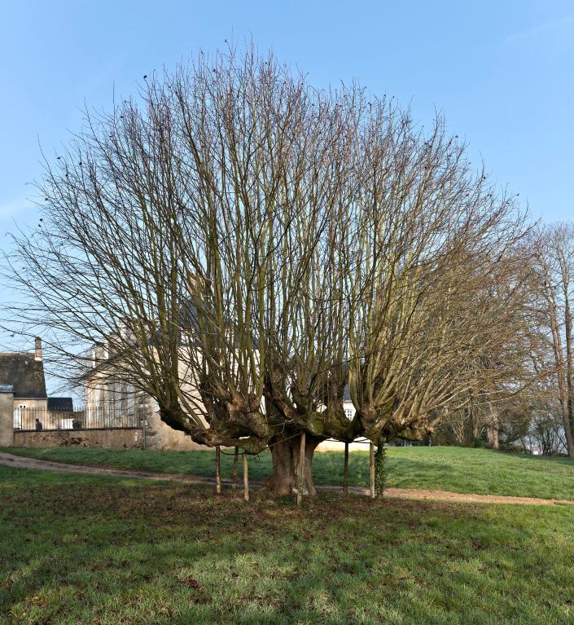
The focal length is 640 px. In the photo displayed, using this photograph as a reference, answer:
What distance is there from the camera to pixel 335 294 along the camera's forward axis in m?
12.0

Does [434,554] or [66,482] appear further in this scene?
[66,482]

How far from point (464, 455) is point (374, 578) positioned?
76.2ft

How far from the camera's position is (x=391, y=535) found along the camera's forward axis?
982 centimetres

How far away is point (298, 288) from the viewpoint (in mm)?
11531

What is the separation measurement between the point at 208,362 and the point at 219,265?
1705 millimetres

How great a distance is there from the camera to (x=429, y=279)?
12.6 m

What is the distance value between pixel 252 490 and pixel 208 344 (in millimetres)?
4958

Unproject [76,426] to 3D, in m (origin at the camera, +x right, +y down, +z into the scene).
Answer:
(-13.51, 7.33, 41.47)

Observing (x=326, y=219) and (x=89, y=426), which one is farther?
(x=89, y=426)

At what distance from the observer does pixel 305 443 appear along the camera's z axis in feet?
45.0

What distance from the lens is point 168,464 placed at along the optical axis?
2111cm

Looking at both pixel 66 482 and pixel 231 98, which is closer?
pixel 231 98

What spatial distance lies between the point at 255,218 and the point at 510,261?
5.48 m

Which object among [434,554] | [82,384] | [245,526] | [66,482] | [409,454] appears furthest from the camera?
[409,454]

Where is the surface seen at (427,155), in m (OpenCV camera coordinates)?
(2.74, -3.08, 12.62)

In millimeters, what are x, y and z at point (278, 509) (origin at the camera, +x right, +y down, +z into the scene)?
(-149, 3610, 11812)

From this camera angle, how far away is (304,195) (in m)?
11.7

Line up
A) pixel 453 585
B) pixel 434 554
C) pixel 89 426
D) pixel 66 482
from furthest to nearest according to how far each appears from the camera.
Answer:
pixel 89 426 > pixel 66 482 > pixel 434 554 > pixel 453 585

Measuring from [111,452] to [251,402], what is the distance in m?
14.5

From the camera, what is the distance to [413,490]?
1684cm

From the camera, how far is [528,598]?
6.84m

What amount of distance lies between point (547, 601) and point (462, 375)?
802cm
